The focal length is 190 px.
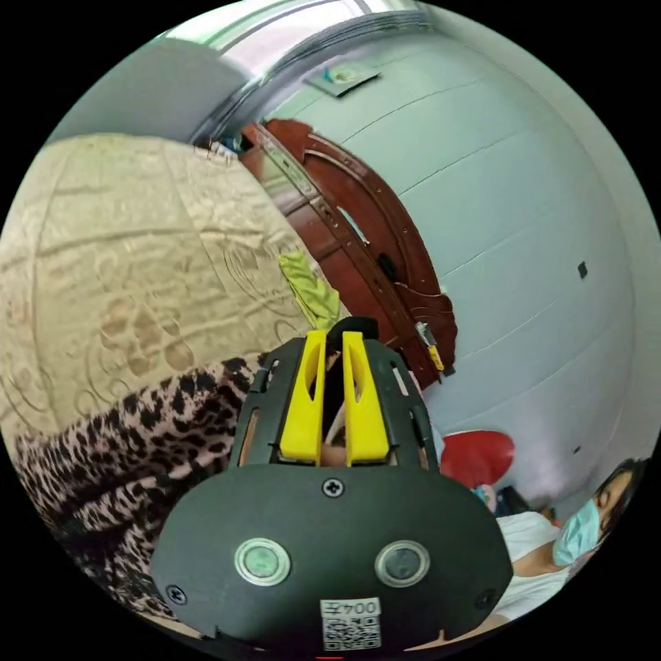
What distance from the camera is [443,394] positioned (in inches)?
59.76

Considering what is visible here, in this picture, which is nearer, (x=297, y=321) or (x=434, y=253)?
(x=297, y=321)

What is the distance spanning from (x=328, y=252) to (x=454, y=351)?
123.3 centimetres

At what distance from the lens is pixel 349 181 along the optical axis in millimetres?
1175

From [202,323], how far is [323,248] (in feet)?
2.988

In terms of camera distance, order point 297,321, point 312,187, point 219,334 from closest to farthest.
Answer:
point 219,334, point 297,321, point 312,187

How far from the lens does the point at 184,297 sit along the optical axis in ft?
1.495

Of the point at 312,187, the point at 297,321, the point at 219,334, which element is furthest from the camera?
the point at 312,187

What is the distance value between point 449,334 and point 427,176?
1.200 metres

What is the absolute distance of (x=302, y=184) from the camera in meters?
1.128

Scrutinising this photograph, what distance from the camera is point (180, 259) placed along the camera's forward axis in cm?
47.5

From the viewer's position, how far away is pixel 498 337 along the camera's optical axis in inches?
48.09

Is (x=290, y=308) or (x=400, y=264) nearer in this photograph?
(x=290, y=308)

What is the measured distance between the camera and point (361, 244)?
1166 millimetres

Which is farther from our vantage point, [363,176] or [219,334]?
[363,176]

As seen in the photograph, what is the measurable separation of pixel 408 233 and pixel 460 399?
4.793 feet

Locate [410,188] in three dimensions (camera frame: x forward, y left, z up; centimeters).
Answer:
(112.2, -56.7, 108.9)

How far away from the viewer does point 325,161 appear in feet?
3.819

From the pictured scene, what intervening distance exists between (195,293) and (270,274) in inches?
17.58

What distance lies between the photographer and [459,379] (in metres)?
1.440

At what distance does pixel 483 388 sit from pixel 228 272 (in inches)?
78.74

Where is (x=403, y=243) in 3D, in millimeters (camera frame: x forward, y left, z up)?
(1215, -492, 645)

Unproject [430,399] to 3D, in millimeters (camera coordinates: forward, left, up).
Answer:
(1551, -869, -562)
